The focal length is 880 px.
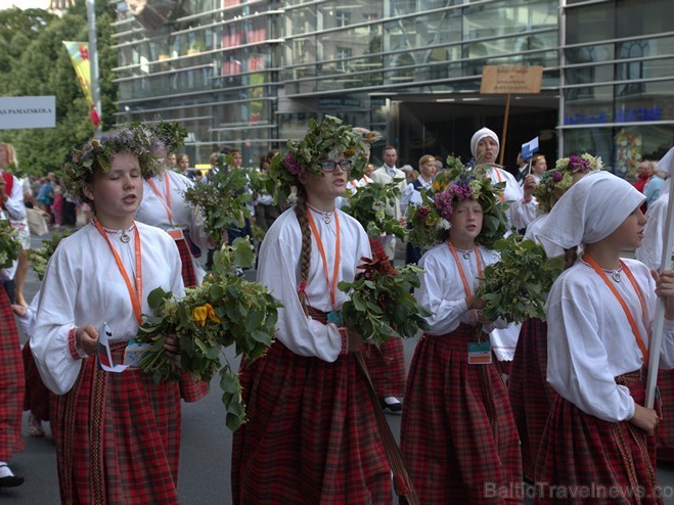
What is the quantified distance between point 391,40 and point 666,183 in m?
20.3

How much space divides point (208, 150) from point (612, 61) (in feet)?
62.7

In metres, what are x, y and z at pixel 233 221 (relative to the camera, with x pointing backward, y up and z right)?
(-7.45, 0.27, -0.88)

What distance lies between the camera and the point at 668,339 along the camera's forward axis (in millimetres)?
3964

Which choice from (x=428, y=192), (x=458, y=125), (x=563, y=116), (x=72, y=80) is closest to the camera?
(x=428, y=192)

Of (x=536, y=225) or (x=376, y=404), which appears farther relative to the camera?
(x=536, y=225)

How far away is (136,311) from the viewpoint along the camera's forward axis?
13.2 feet

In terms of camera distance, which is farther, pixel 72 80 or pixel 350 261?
pixel 72 80

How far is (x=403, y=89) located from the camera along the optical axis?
2536 centimetres

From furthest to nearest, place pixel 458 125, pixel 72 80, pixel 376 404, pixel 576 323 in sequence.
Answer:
pixel 72 80 > pixel 458 125 > pixel 376 404 > pixel 576 323

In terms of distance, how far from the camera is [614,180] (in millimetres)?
3901

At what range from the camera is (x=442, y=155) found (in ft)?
83.2

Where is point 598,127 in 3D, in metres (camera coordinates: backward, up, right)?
(-20.51, 2.93, 6.13)

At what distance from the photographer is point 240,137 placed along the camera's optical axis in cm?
3268

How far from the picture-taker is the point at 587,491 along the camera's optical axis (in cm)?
378

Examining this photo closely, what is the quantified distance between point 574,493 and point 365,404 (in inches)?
47.1

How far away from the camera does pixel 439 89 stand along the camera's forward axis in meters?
24.3

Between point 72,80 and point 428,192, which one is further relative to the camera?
point 72,80

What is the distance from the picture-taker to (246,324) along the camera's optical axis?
3.69 meters

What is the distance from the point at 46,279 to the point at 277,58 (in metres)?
27.5

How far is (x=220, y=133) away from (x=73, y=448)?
30.6m

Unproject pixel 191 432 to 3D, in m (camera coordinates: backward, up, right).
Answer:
(-7.20, -1.49, -1.20)

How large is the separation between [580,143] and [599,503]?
1835 centimetres
